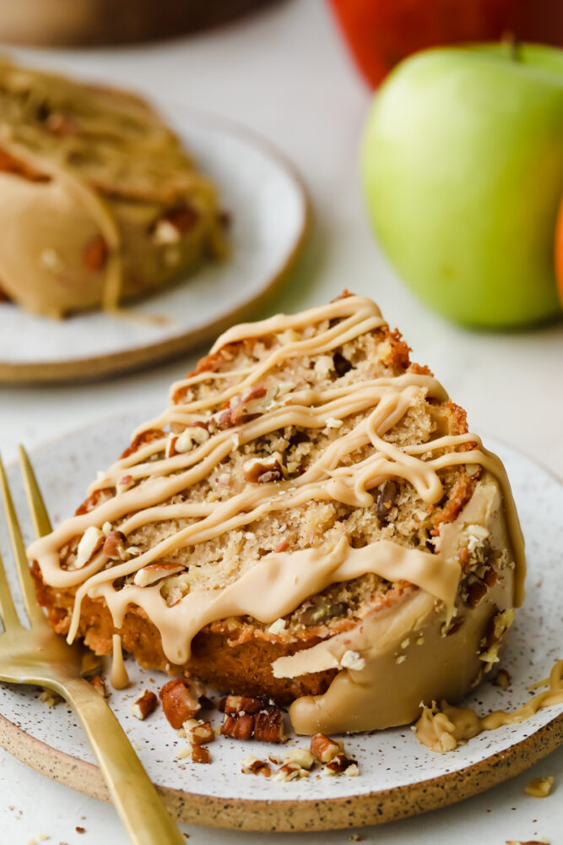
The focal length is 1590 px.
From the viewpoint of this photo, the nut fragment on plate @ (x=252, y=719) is 33.3 cm away.
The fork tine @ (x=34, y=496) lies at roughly 38.4 cm from the camera.
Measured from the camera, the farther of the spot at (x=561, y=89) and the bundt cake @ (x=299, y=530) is the spot at (x=561, y=89).
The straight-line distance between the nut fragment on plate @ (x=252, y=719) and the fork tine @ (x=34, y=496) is 8.6 cm.
